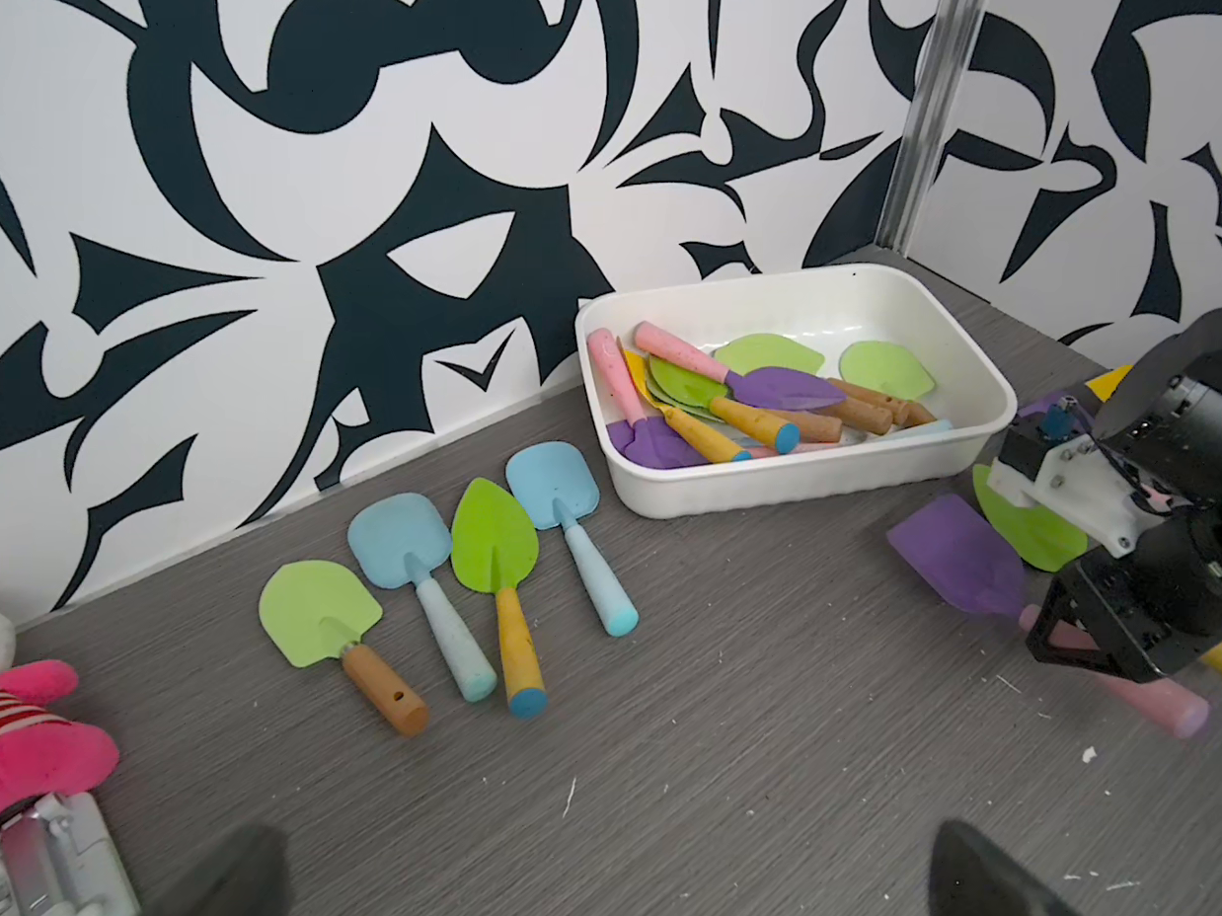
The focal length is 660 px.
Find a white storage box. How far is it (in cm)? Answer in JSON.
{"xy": [860, 301], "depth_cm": 69.7}
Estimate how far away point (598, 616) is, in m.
0.49
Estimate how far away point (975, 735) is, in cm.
44.0
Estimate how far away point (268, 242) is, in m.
0.49
